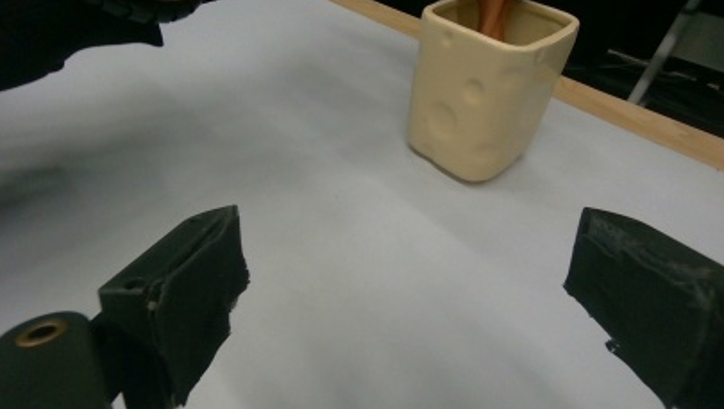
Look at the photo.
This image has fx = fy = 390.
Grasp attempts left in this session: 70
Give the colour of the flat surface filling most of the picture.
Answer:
White
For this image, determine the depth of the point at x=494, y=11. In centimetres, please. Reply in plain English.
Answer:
The camera is 27.1 cm from the point at x=494, y=11.
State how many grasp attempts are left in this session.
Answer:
70 grasp attempts
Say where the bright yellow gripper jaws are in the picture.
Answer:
The gripper jaws are dark, nearly black, not bright yellow, and they are at the lower left and lower right.
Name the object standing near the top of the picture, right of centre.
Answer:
A cup with round dimples
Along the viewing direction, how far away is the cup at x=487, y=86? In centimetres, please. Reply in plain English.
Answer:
Close to 23.6 cm.
